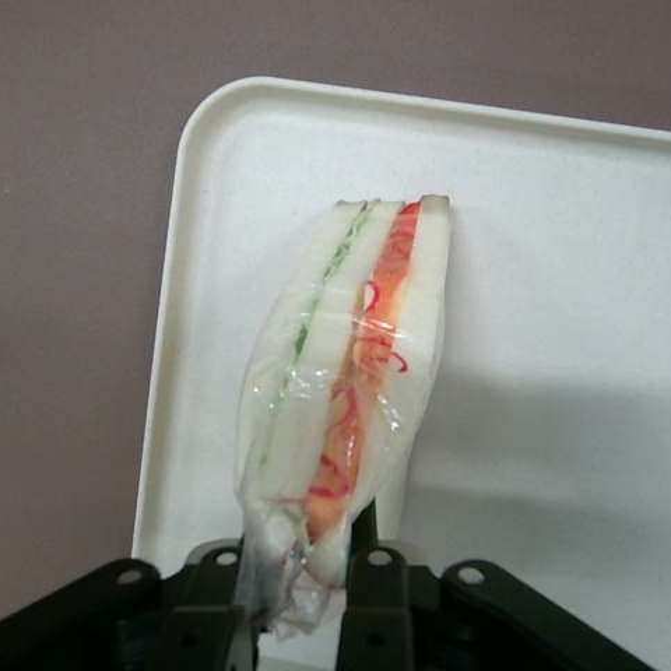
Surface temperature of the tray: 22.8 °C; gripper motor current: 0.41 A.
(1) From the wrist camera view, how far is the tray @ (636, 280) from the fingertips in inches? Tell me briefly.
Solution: 6.0 inches.
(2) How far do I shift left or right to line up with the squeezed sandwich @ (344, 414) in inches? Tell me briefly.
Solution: Estimate: 0.3 inches to the right.
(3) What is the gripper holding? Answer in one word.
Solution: Sandwich
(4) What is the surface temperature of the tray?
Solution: The surface temperature of the tray is 22.8 °C.
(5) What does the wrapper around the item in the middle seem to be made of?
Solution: It seems to be made of thin, clear plastic.
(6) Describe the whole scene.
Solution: A black gripper reaches in from the bottom of the view and holds a wrapped sandwich with green and orange-red fillings between slices of white bread. Under it is an off-white tray with rounded corners and a raised rim, on a plain brownish-grey surface.
